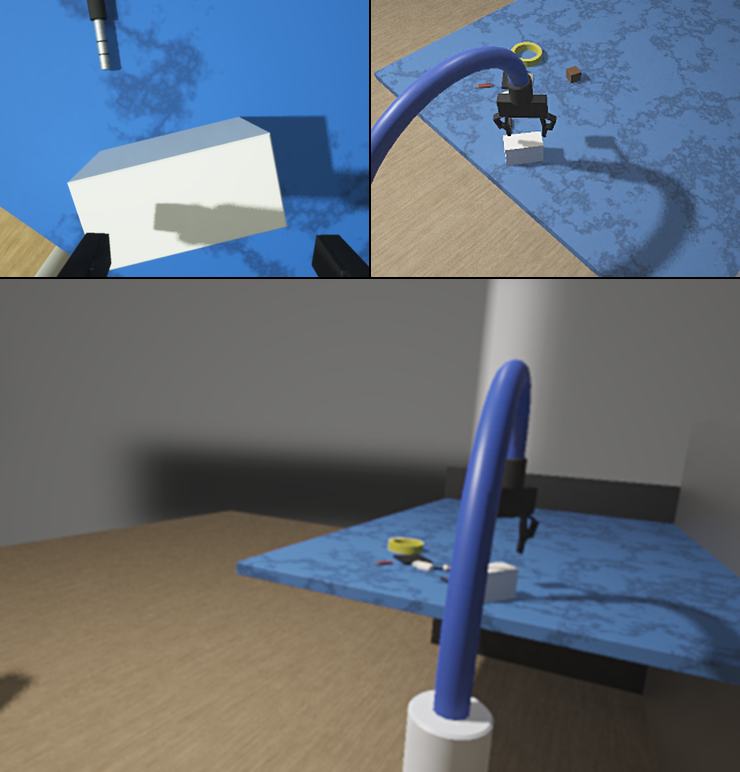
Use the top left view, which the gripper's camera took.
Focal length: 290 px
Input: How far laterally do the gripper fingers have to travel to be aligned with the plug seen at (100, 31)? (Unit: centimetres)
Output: 6.1cm to the left.
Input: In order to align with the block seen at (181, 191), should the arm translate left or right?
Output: Left.
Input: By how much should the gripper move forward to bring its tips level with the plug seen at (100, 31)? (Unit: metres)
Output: 0.091m.
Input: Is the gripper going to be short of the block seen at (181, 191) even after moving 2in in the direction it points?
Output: No.
